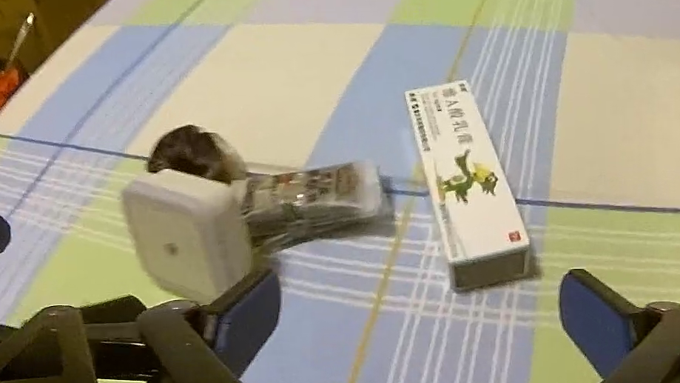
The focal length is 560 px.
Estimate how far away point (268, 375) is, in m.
0.231
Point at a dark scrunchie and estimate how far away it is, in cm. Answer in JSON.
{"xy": [195, 151], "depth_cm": 30.5}
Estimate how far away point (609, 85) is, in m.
0.360
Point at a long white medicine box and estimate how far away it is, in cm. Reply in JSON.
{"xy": [470, 186], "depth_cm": 27.1}
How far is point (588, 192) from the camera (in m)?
0.294
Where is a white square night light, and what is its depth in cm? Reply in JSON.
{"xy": [188, 241], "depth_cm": 24.1}
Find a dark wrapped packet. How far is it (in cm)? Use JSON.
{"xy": [314, 207], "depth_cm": 28.2}
